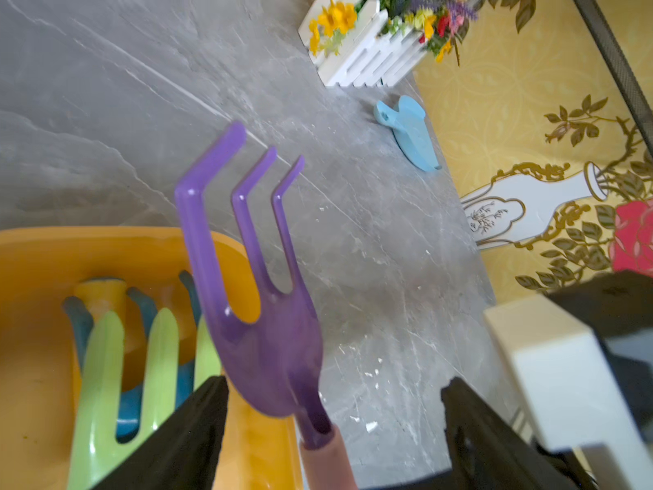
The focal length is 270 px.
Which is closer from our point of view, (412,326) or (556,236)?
(412,326)

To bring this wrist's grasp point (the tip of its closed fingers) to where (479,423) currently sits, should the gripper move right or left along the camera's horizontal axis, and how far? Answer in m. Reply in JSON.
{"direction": "right", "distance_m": 0.039}

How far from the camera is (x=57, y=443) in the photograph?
0.16m

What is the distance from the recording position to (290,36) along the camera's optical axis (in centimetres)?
39.2

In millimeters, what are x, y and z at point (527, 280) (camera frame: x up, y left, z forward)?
(-69, -420, 568)

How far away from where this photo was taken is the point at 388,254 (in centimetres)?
38.5

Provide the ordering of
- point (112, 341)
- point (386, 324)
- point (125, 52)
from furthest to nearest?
point (386, 324) → point (125, 52) → point (112, 341)

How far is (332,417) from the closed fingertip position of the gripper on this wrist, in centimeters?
20.0

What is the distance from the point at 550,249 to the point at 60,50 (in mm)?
740

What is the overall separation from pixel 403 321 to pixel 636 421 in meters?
0.31

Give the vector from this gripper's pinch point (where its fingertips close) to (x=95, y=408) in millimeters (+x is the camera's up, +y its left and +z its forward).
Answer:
(-29, 117, 44)

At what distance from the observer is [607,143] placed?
0.45 m

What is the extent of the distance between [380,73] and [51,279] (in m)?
0.49

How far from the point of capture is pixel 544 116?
0.51m

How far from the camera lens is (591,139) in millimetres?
466

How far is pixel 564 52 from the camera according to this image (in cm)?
47.3

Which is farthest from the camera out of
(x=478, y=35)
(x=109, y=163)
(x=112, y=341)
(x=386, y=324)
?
(x=478, y=35)

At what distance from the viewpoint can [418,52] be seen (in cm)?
46.3

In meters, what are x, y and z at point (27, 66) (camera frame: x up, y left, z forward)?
(0.123, 0.220, 0.199)

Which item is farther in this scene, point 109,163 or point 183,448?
point 109,163

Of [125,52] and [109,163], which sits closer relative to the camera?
[109,163]

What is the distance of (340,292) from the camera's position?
31.4 centimetres

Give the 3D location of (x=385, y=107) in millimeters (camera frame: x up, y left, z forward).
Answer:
(206, -95, 430)

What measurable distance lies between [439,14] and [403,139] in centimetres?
16.5

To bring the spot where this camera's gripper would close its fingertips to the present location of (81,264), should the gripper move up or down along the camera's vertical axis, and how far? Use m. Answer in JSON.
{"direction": "up", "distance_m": 0.037}

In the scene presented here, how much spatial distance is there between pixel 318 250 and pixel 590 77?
0.56 metres

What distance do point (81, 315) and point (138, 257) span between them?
4.0cm
